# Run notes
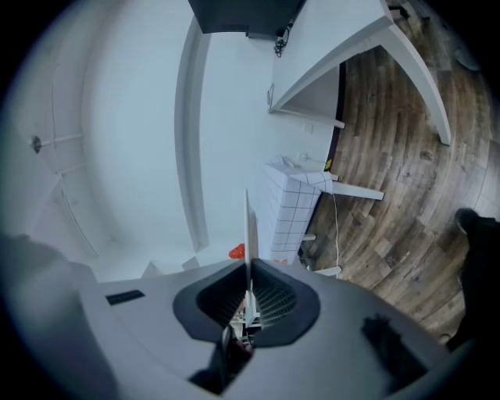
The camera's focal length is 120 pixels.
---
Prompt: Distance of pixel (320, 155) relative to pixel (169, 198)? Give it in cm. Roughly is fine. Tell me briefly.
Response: About 147 centimeters.

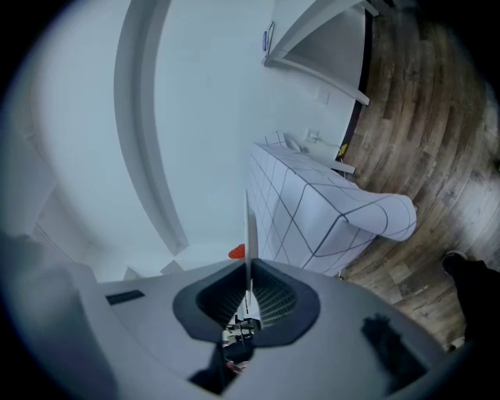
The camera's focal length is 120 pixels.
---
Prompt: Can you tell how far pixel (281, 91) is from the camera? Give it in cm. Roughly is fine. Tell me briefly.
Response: Close to 48 centimeters.

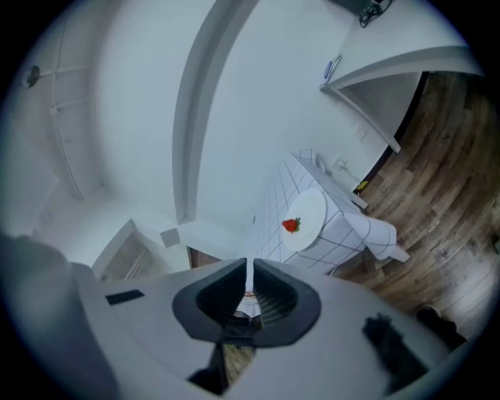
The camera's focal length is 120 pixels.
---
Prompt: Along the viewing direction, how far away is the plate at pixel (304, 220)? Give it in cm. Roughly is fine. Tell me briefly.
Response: It's about 26 centimeters away.

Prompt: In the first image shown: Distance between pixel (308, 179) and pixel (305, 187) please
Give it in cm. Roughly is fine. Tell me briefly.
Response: Best guess: 4 centimeters.

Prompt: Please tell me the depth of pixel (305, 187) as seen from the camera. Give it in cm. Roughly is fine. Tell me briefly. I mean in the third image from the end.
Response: Roughly 44 centimeters from the viewpoint.

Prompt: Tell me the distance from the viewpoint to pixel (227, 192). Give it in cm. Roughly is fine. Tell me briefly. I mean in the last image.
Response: I'd estimate 97 centimeters.

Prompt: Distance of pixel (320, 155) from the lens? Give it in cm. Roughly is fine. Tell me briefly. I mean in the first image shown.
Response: I'd estimate 100 centimeters.

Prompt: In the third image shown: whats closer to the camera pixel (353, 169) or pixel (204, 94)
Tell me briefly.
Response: pixel (204, 94)

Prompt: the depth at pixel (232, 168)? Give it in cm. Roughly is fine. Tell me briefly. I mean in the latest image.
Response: Somewhere near 84 centimeters.

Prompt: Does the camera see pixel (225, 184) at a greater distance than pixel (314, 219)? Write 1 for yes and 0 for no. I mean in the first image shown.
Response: 0

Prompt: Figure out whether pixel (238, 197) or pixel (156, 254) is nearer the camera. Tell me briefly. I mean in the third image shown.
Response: It looks like pixel (238, 197) is nearer.

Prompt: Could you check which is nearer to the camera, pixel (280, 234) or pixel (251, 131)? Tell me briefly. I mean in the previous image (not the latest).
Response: It's pixel (280, 234).

